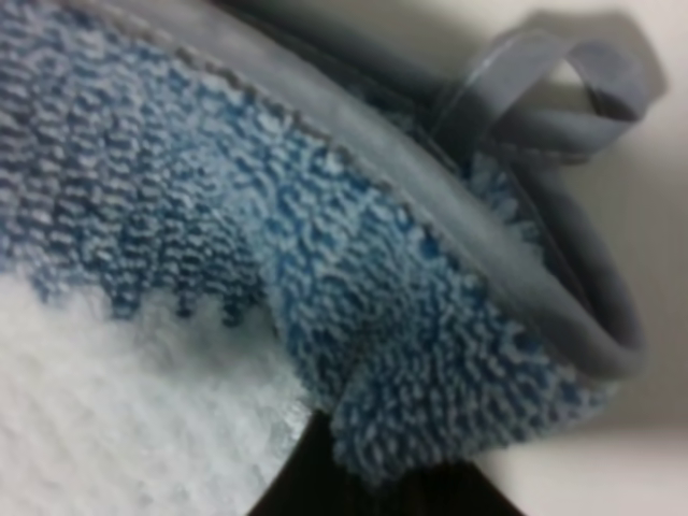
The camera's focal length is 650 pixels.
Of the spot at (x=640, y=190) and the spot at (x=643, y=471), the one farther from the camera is the spot at (x=643, y=471).
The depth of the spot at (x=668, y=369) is 114 mm.
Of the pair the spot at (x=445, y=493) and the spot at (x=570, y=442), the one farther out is the spot at (x=570, y=442).
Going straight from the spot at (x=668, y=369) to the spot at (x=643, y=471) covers 23 mm.
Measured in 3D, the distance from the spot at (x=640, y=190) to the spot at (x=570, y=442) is 51 mm.
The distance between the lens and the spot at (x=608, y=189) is 102 mm.
